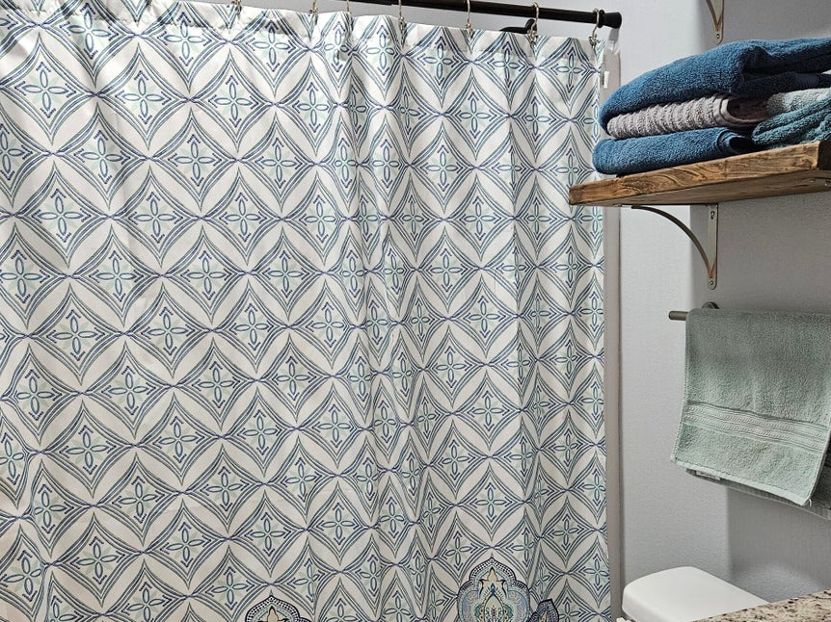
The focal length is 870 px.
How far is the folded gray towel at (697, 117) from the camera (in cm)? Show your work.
Endpoints: (607, 122), (767, 110)
Actual size ≈ 26.1 cm
Size in the image = √((767 - 607)² + (122 - 110)²) = 160 px
Depth = focal length × actual size / size in the image = 870 × 26.1 / 160 = 141.9 cm
